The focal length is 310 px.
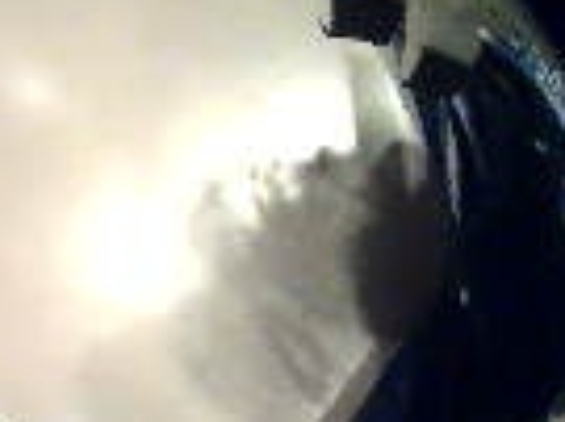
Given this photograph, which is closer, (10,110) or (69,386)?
(69,386)

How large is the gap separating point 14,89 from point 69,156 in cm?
5.8

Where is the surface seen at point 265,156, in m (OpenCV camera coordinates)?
(-0.006, -0.020, 0.132)

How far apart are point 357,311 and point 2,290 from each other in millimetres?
164

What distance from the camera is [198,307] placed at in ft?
0.393

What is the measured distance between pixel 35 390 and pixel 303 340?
0.131m

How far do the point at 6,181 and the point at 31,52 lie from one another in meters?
0.076

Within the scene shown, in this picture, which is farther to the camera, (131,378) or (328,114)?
(328,114)

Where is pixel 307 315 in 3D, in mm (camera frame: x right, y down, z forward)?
(11, 37, 123)

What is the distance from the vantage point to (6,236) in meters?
0.116

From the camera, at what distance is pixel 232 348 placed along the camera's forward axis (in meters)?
0.118

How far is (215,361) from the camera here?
11.6 cm

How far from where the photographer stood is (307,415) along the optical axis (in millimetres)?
117

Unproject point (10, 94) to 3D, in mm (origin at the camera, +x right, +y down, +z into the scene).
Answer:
(-126, -77, 130)

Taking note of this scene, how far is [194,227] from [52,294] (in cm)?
7.3

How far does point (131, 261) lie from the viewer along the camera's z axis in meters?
0.120

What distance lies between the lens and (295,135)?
135mm

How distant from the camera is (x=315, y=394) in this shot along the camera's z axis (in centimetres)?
11.9

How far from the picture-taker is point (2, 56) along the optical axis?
5.29 inches

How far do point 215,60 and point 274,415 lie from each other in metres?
0.145
